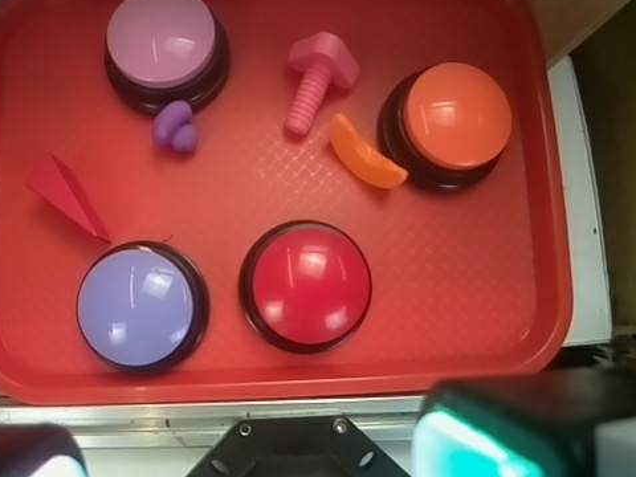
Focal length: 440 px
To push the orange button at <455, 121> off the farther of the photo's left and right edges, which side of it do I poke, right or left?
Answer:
right
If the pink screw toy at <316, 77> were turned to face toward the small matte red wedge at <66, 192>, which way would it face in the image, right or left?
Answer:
left
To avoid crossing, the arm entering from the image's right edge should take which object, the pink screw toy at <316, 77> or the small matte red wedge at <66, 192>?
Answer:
the pink screw toy
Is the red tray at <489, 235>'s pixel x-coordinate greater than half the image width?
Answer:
yes
